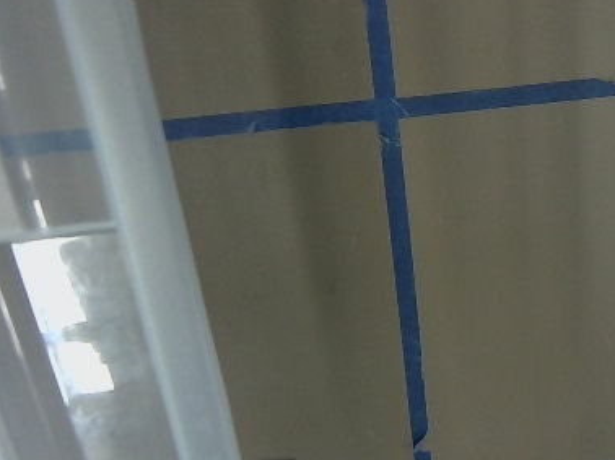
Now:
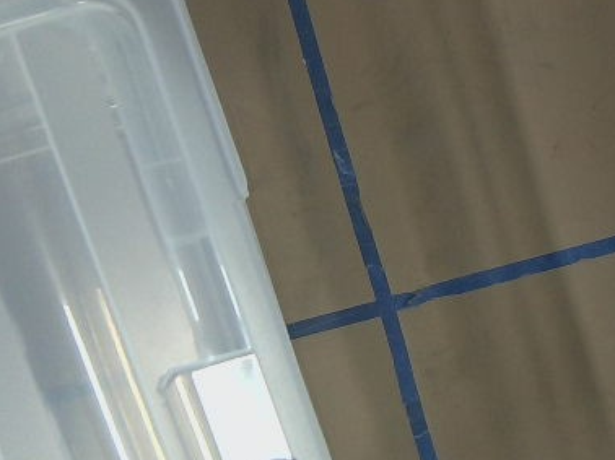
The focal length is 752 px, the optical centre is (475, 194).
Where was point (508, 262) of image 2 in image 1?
[25, 131]
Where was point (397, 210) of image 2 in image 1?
out of view
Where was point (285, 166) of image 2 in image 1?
out of view
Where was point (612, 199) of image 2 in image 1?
[178, 69]
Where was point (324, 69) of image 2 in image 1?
out of view
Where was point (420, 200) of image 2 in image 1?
out of view
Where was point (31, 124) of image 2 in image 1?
out of view
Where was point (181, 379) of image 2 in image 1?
out of view
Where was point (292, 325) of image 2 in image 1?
out of view
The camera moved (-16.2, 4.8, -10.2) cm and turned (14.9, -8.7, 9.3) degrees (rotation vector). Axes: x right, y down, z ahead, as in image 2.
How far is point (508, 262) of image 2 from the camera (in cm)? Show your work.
Match in image 1: (25, 131)
Lens distortion: small
Corrected for the turn = (25, 131) rotated by (-14.9, 8.7, -9.3) degrees = (171, 387)
Disparity in x = 171 − 508 = -337 px
Pixels from centre = 171 − 475 = -304 px
Depth = (focal length × move right − pixels from centre × move ahead) / disparity = (752 × (-16.2) − (-304) × (-10.2)) / (-337) = (-12182.4 − 3100.8) / (-337) = -15283.2 / (-337) = 45.4 cm
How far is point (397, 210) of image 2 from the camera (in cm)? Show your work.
Match in image 1: out of view, so can't triangulate
Estimated depth ≈ 44.6 cm
